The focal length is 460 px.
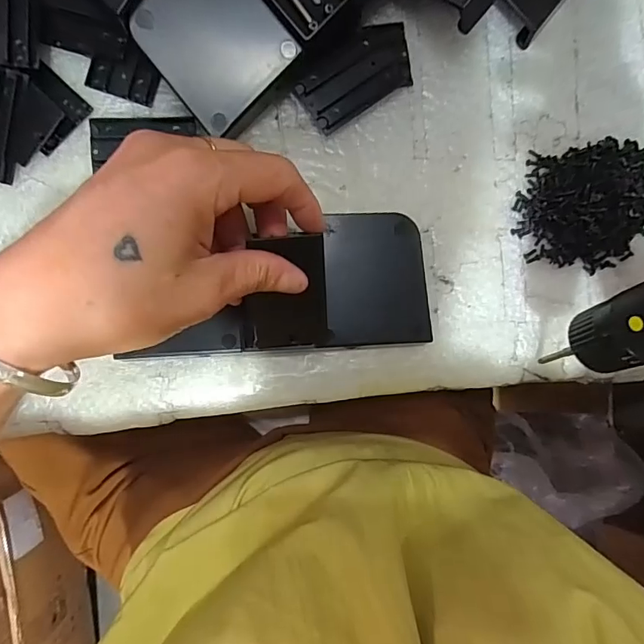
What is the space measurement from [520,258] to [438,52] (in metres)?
0.13

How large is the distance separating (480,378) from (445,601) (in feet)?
0.43

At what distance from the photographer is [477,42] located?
10.68 inches

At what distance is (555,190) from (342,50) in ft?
0.48

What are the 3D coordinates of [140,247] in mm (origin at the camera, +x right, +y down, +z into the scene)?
(-60, -25, 151)

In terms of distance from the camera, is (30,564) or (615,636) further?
(30,564)

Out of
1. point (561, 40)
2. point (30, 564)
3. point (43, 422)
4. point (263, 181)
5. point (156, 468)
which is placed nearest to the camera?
point (263, 181)

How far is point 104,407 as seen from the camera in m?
0.25

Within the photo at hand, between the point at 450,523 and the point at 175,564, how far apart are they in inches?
6.50

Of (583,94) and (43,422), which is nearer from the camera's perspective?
(43,422)

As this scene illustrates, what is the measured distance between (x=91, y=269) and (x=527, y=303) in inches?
9.31

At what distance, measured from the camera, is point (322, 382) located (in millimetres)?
267

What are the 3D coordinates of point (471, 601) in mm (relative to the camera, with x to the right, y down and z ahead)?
(59, 111, 183)

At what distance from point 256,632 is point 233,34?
0.27 meters

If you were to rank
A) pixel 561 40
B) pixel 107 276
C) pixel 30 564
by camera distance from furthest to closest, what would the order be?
pixel 30 564, pixel 561 40, pixel 107 276

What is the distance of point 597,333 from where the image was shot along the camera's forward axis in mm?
215

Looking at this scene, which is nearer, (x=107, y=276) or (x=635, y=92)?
(x=107, y=276)

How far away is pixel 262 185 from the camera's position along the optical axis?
174mm

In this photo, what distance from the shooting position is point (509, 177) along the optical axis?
0.28 m

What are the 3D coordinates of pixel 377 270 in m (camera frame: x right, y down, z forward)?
(0.031, -0.028, 0.251)

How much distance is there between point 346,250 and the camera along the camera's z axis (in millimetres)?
248

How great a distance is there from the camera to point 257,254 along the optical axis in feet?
0.65

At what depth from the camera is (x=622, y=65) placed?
10.99 inches
